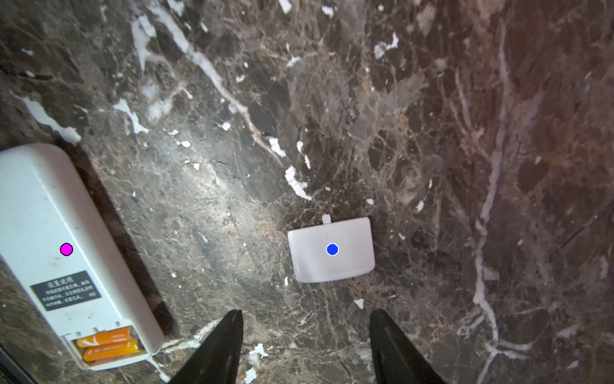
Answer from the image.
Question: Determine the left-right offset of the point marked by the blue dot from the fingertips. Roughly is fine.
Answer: Right by 2 cm.

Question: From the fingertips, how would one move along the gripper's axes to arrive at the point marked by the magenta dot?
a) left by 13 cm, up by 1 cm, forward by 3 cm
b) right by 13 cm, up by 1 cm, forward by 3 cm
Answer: a

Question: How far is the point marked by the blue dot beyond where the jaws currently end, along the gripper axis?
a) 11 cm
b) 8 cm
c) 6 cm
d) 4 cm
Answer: d

